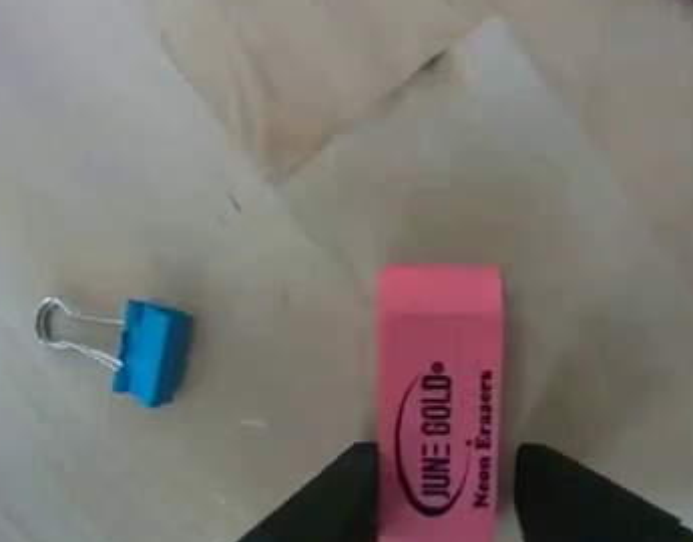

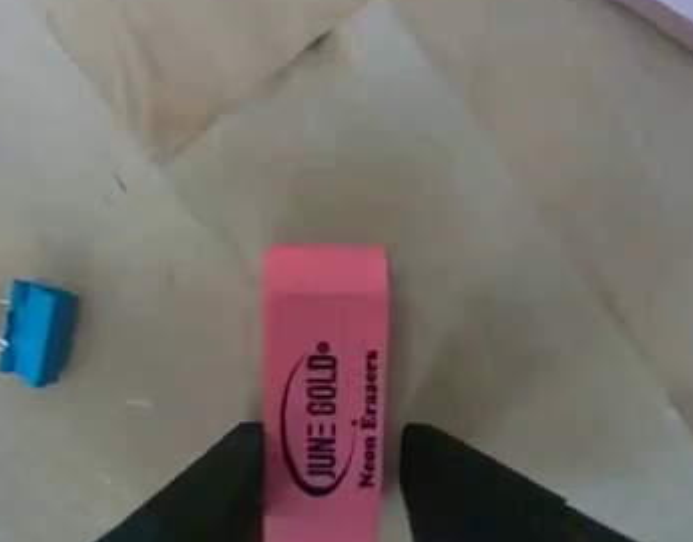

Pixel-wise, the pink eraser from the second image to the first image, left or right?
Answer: Right.
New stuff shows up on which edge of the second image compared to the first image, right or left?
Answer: Right.
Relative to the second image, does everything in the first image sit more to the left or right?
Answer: Right.
